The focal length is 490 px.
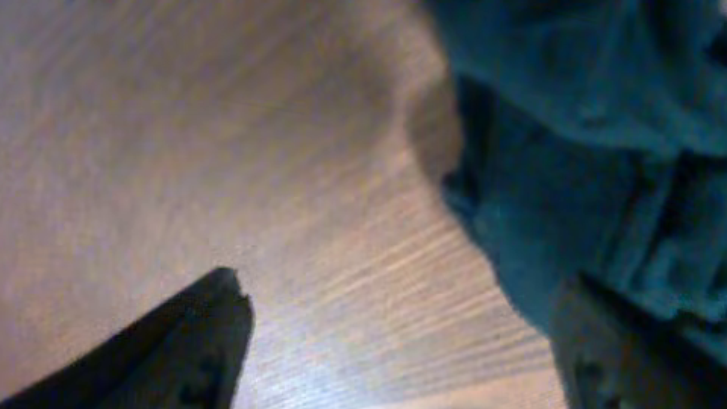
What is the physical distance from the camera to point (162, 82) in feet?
0.59

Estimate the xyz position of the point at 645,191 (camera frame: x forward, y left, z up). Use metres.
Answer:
(0.139, -0.084, 0.004)

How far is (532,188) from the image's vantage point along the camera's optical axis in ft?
0.48

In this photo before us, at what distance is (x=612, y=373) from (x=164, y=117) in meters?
0.17

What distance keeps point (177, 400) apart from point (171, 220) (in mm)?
125

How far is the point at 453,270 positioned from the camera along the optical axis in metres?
0.17

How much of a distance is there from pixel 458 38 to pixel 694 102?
69 mm

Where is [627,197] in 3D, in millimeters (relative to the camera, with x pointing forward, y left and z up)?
(141, -79, 2)

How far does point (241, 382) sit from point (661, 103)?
187 mm

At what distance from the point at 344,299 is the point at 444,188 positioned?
0.190 ft

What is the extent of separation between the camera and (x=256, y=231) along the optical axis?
0.19 m

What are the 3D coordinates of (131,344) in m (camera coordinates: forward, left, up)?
(0.071, 0.032, -0.019)

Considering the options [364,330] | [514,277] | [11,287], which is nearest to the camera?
[514,277]

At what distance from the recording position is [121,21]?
0.577 feet

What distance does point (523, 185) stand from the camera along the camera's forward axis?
5.83 inches

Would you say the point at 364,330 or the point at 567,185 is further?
the point at 364,330

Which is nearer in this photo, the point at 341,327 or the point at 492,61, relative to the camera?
the point at 492,61

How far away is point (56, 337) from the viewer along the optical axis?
0.23 metres

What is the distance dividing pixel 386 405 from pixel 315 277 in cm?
5.9

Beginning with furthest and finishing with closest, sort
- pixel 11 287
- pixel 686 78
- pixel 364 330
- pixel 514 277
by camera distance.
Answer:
pixel 11 287 > pixel 364 330 > pixel 514 277 > pixel 686 78

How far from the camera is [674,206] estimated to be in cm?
13.8

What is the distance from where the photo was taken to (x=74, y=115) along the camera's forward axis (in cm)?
19.3
